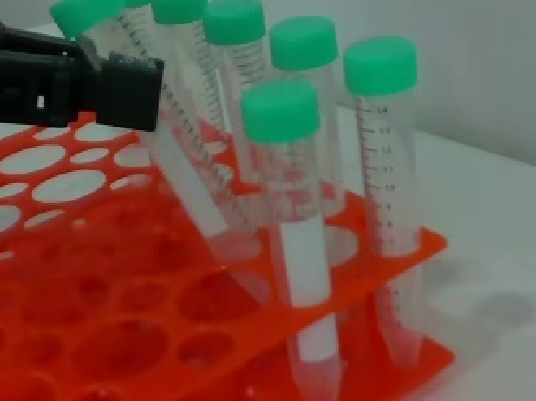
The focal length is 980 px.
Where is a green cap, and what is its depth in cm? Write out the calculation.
Position in the image: (379, 64)
Opposite edges: (345, 66), (416, 66)
Apparent size = 416 − 345 = 71 px
True size ≈ 2.0 cm
Distance from the camera = focal length × true size / apparent size = 980 × 2.0 / 71 = 27.6 cm
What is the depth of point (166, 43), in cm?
36.7
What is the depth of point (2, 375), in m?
0.275
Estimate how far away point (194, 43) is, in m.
0.363
